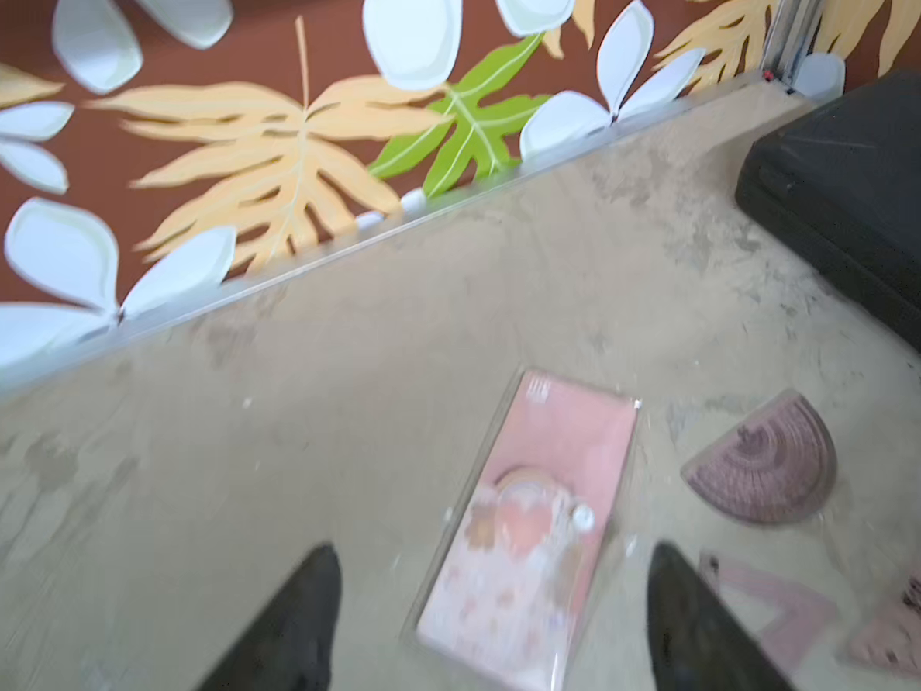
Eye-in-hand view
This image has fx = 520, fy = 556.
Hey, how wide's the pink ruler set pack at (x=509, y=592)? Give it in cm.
8
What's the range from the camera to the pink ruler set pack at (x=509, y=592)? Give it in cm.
28
